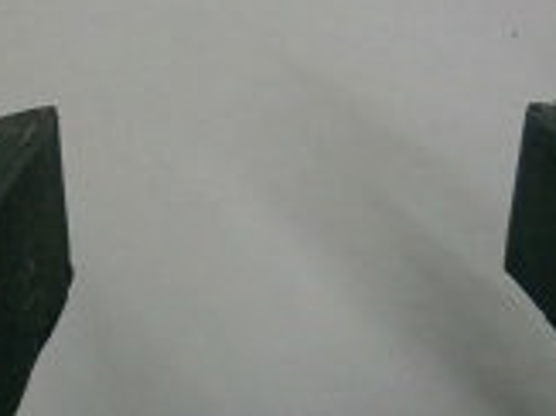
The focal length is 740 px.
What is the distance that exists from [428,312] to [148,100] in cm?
8.3

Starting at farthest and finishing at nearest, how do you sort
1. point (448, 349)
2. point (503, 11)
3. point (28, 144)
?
point (503, 11) > point (448, 349) > point (28, 144)

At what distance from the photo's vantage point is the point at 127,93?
0.180m

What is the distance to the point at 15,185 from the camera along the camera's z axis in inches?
3.25

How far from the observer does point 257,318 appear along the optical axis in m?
0.151

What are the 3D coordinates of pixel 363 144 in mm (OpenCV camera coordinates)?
(18, -14, 158)

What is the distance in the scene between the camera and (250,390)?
14.6cm

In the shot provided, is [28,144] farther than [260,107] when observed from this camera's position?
No

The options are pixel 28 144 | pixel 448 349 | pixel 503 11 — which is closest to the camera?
pixel 28 144

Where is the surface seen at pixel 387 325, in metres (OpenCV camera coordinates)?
(0.020, 0.022, 0.143)

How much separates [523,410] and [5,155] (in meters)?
0.096

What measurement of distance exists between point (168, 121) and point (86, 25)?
0.041 metres

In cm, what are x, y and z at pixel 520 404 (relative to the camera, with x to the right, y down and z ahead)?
(4.2, 3.4, 13.2)

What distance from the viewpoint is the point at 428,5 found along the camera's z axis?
0.543ft

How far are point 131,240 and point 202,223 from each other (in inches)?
0.68

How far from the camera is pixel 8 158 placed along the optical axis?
0.280ft

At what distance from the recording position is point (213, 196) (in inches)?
6.45

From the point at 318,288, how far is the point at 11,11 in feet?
0.395

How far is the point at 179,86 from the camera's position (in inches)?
6.95

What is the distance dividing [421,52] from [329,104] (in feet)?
0.075

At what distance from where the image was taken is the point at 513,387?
133mm
